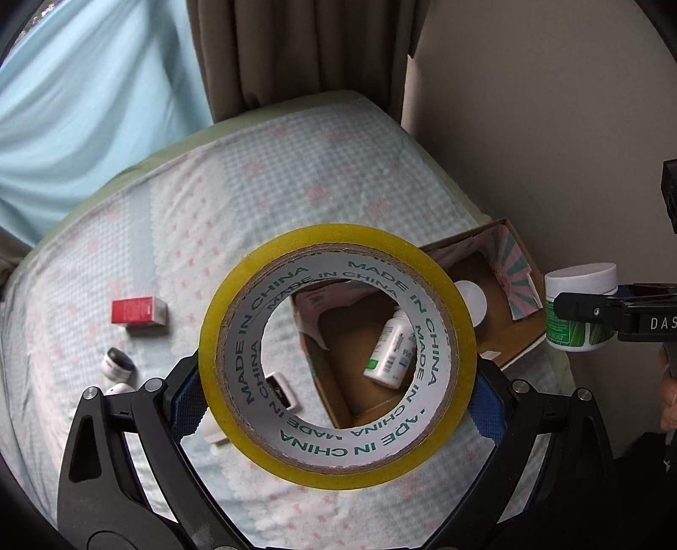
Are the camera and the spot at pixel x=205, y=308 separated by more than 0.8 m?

No.

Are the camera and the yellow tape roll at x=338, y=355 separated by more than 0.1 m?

Yes.

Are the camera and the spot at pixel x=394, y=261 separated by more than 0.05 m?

Yes.

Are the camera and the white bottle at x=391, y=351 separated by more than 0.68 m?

No.

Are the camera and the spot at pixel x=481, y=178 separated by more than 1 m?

No.

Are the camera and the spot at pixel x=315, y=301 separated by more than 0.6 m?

No.

